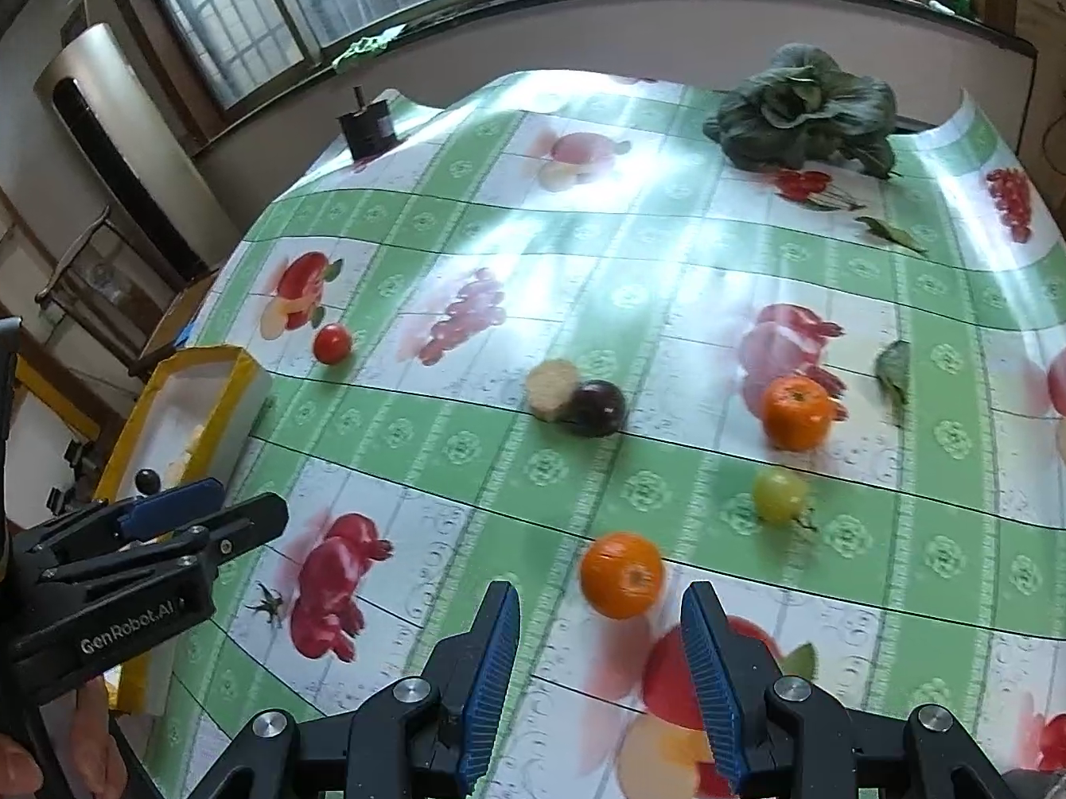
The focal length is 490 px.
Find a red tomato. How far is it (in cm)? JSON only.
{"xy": [333, 343], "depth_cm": 31.4}
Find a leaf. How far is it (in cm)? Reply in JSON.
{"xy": [881, 228], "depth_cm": 28.8}
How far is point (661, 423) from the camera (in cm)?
24.9
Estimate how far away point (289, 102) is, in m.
1.02
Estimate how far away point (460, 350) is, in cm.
30.3
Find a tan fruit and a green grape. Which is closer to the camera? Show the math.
Tan fruit: at (656, 785), depth ≈ 17.1 cm
Green grape: at (780, 494), depth ≈ 19.9 cm
Depths: 17.1 < 19.9
Closer: tan fruit
